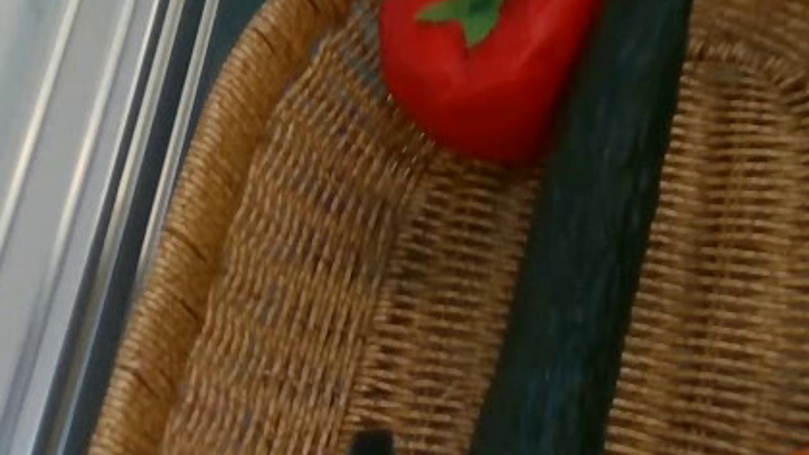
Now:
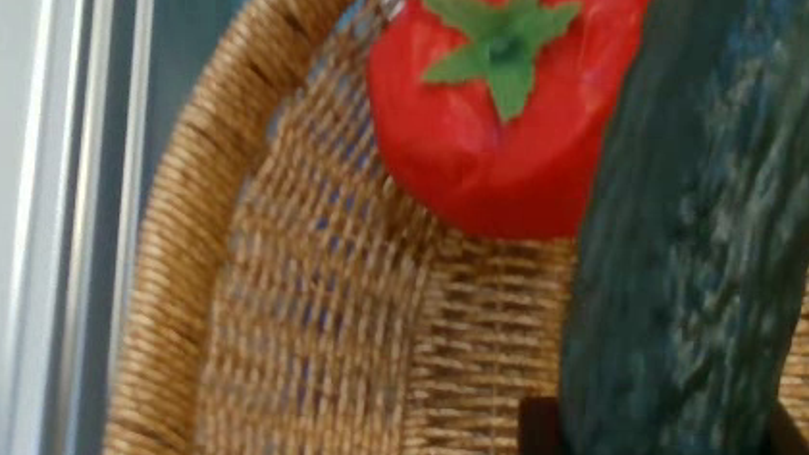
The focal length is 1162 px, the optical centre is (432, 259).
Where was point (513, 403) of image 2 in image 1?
[465, 283]
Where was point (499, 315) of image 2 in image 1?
[466, 217]
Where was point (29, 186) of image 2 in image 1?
[116, 91]
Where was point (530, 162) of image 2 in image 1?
[499, 86]
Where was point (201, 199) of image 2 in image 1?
[254, 86]
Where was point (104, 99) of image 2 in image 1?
[185, 36]
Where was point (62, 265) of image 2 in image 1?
[132, 155]
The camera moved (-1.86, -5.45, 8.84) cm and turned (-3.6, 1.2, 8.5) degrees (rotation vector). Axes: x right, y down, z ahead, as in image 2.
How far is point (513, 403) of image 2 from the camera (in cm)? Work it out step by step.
Match in image 1: (465, 283)
Lens distortion: small
With the camera's turn undone = (465, 283) rotated by (3.6, -1.2, -8.5) degrees = (439, 207)
Parallax in y = 207 - 403 = -196 px
Pixels from centre = 207 - 259 = -52 px
Depth = (focal length * move down - pixels from centre * move ahead) / parallax = (1162 * (-5.45) - (-52) * 8.84) / (-196) = (-6332.9 - (-459.68)) / (-196) = -5873.22 / (-196) = 30.0 cm
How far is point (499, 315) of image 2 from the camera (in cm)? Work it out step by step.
Match in image 1: (466, 217)
Lens distortion: small
With the camera's turn undone = (466, 217) rotated by (3.6, -1.2, -8.5) degrees = (430, 141)
Parallax in y = 141 - 315 = -174 px
Pixels from centre = 141 - 259 = -118 px
Depth = (focal length * move down - pixels from centre * move ahead) / parallax = (1162 * (-5.45) - (-118) * 8.84) / (-174) = (-6332.9 - (-1043.12)) / (-174) = -5289.78 / (-174) = 30.4 cm
